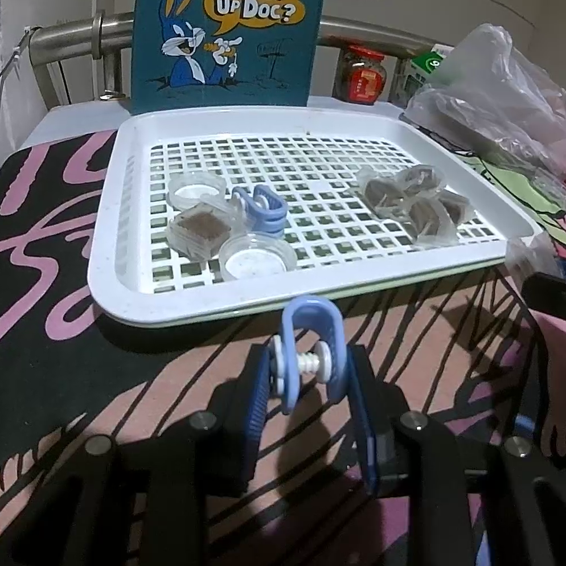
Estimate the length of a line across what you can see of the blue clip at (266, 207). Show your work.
Real size ≈ 2.6 cm
Edges: (246, 216), (284, 200)
Size in the image = √((284 - 246)² + (216 - 200)²) = 41 px
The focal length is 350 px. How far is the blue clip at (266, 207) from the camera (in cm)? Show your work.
Depth = focal length · real size / size in the image = 350 · 2.6 / 41 = 22.2 cm
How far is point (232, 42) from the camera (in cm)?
40.2
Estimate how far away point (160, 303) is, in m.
0.134
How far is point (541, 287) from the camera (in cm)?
14.1
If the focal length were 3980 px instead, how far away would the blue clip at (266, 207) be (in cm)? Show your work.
Depth = focal length · real size / size in the image = 3980 · 2.6 / 41 = 252.4 cm
